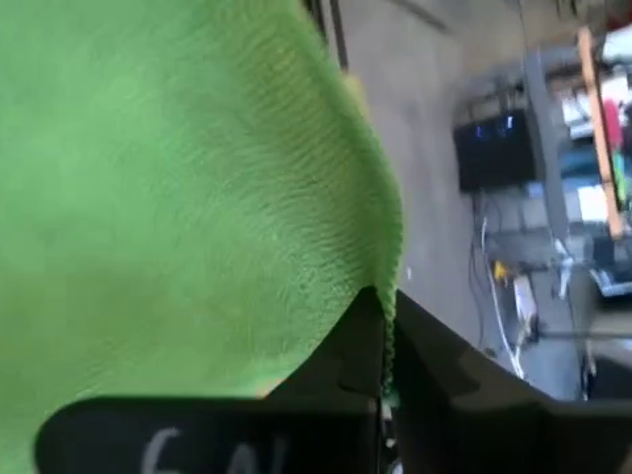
Query: How far from the camera would you say the spot at pixel (x=196, y=263) is?
Result: Approx. 14.3cm.
Query: Could you estimate how far the spot at pixel (x=490, y=79) is from the camera?
Result: Approx. 317.2cm.
Query: Estimate how far the spot at pixel (x=473, y=84) lies from the spot at pixel (x=481, y=373) in the physical scene.
Result: Approx. 360.6cm.
Query: Of the spot at pixel (x=468, y=327) and the spot at pixel (x=75, y=311), which lies nearer to the camera?
Result: The spot at pixel (x=75, y=311).
Query: Find the distance between the spot at pixel (x=490, y=79) and the spot at pixel (x=75, y=311).
Result: Approx. 356.2cm.
